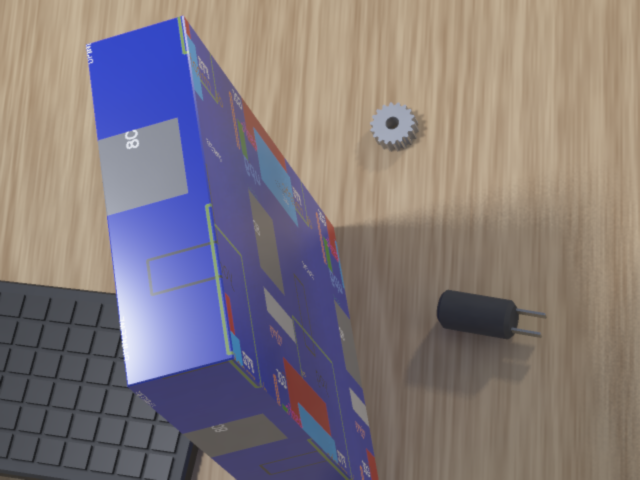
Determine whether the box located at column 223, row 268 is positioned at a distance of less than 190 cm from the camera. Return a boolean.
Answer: true
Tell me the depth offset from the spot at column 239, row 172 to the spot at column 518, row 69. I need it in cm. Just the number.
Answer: 23.0
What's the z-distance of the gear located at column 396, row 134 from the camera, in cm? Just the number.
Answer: 127.1
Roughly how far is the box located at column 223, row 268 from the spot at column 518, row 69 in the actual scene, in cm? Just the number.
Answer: 38.6
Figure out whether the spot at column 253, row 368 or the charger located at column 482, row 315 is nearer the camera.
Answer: spot at column 253, row 368
